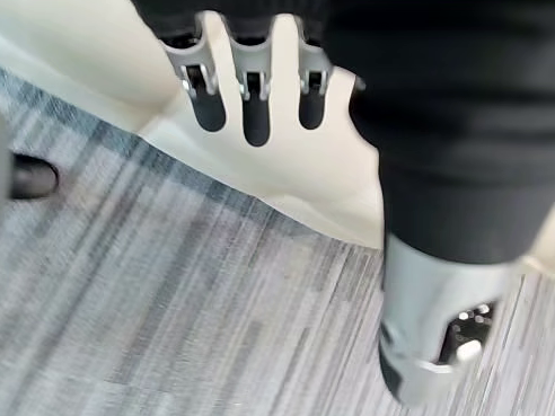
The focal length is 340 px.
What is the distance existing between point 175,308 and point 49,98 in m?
0.390

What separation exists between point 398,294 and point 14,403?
0.664 meters

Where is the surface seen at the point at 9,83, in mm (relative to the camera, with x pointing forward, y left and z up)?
(497, 379, 177)

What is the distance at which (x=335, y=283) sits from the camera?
79.8cm

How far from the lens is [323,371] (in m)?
0.794

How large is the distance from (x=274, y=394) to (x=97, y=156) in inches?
22.60

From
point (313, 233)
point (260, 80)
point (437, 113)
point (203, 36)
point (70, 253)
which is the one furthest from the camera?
point (313, 233)

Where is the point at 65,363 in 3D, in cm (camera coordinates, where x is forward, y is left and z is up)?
(55.2, 32.3, -23.7)

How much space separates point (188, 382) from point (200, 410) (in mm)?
62

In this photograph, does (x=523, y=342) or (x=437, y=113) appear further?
(x=523, y=342)

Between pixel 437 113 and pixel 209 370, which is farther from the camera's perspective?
pixel 209 370

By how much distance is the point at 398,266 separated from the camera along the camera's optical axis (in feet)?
0.229

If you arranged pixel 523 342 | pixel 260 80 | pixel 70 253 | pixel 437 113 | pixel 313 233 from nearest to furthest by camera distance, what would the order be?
pixel 437 113 → pixel 260 80 → pixel 70 253 → pixel 313 233 → pixel 523 342

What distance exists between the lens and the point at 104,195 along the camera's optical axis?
568mm

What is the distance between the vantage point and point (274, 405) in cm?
73.1

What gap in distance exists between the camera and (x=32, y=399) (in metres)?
0.535

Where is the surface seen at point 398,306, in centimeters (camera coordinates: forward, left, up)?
(7.3, -2.6, -2.1)

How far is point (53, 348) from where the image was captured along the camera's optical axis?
54.4cm

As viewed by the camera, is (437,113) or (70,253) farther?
(70,253)

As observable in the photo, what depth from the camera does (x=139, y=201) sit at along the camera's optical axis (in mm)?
589

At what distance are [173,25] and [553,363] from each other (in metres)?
1.922

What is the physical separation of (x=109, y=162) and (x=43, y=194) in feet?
0.334

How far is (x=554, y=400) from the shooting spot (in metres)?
1.440
